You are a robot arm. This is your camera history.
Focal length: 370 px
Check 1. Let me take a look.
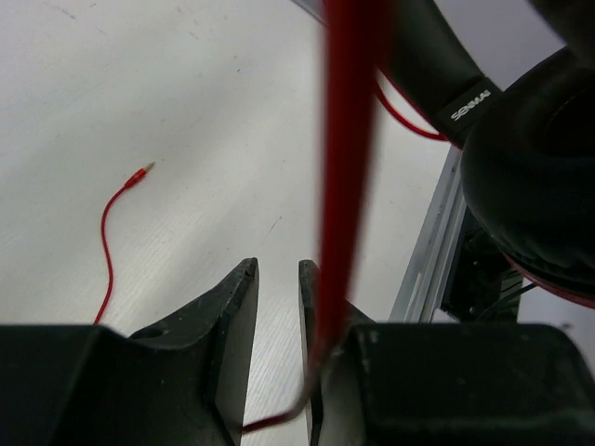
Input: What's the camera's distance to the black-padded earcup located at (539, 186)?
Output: ~7.1 cm.
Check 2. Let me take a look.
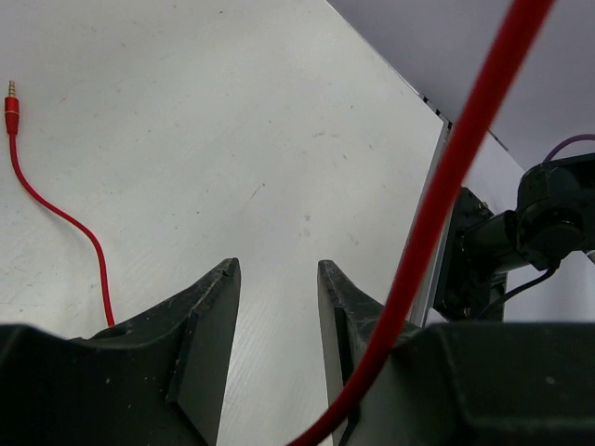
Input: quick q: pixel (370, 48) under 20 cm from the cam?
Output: Nope.
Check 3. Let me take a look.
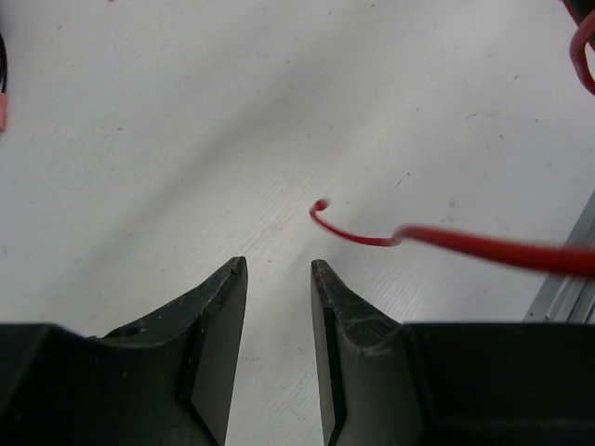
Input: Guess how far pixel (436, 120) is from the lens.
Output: ~37.3 cm.
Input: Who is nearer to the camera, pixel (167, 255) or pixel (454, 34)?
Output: Pixel (167, 255).
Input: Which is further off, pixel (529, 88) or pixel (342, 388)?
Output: Pixel (529, 88).
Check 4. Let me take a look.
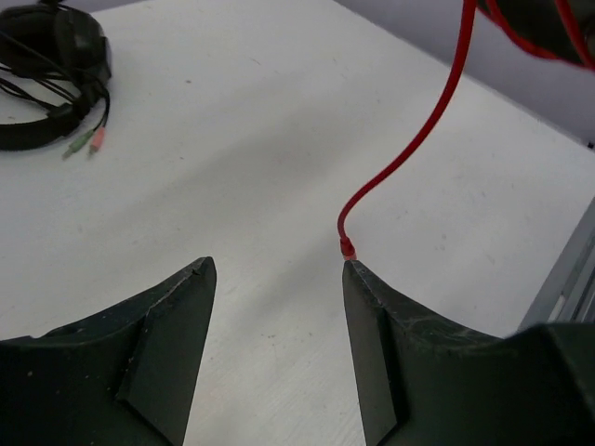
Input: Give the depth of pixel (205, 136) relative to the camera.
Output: ~42.4 cm.
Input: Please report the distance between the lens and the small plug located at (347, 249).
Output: ~35.7 cm.
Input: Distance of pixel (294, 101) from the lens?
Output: ~48.3 cm.
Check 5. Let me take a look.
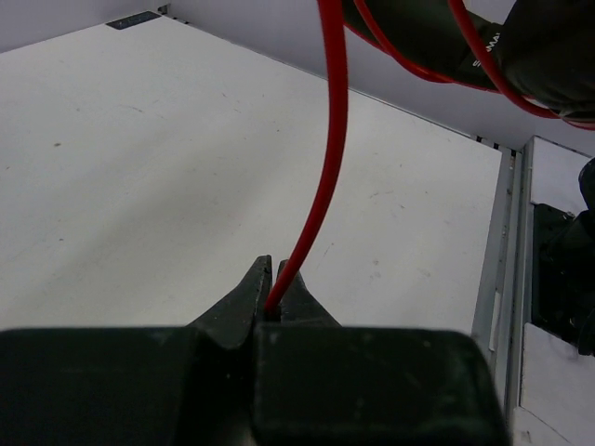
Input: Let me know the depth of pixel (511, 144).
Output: ~62.5 cm.
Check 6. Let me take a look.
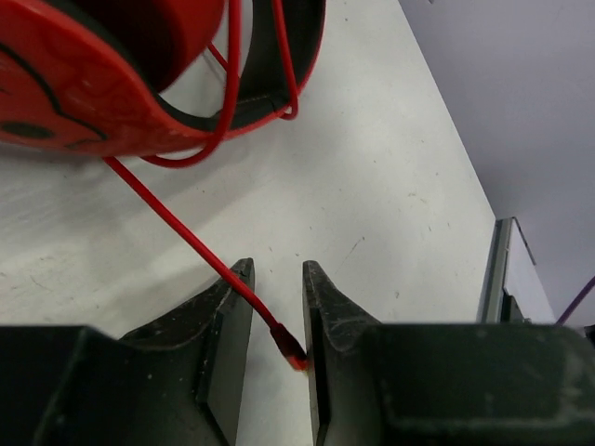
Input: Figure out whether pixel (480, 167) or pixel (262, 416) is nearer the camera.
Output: Pixel (262, 416).
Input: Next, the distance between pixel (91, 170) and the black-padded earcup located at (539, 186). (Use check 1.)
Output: ~35.0 cm.
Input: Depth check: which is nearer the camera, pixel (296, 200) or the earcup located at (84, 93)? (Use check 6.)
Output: The earcup located at (84, 93).
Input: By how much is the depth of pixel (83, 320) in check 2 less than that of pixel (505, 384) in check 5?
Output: 11.6 cm.
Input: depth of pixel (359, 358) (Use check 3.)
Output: ~5.3 cm.
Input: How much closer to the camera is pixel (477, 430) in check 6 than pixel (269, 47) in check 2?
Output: 36.5 cm.
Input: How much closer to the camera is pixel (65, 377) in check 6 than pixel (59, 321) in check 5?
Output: 24.9 cm.
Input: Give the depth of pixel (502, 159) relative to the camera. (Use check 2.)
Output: ~60.6 cm.
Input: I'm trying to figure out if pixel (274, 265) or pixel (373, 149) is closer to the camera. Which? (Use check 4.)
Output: Pixel (274, 265).
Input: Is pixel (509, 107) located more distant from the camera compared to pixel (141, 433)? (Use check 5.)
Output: Yep.
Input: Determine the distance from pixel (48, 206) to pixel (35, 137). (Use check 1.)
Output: ~7.0 cm.
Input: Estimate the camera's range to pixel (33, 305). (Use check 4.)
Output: ~28.9 cm.
